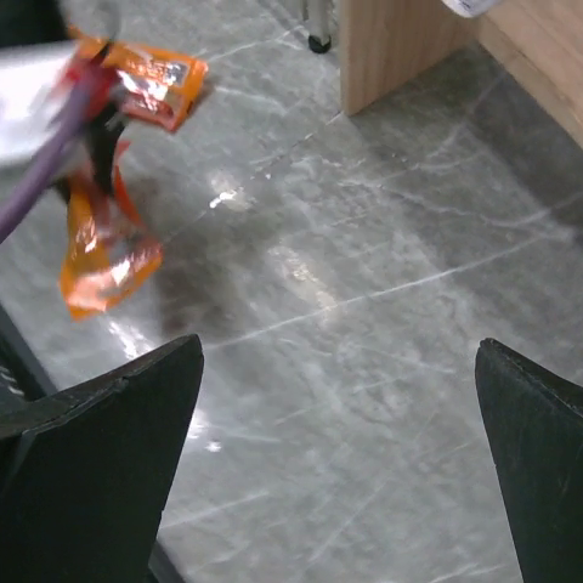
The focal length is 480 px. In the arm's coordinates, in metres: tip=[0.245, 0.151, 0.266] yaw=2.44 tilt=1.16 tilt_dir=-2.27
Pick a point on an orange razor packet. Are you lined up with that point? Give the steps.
Orange razor packet: at (112, 258)
Going straight down, the gripper lands at: (348, 397)
Offset right in the picture ≈ -0.163 m
Offset up in the picture ≈ 0.087 m
Picture right, in the arm's axes = (cos(yaw), sin(yaw)) = (cos(2.44), sin(2.44)) = (-0.764, 0.645)
Picture up, in the arm's axes = (-sin(yaw), cos(yaw)) = (-0.645, -0.764)
Move = offset right · picture right + offset up · picture up = -0.163 · (-0.764, 0.645) + 0.087 · (-0.645, -0.764) = (0.068, -0.172) m
New position = tip + move = (0.245, 0.151) + (0.068, -0.172) = (0.313, -0.021) m
Distance to move = √(0.068² + (-0.172)²) = 0.185 m
Lined up (within 0.02 m)? 0.185 ≥ 0.02, so no
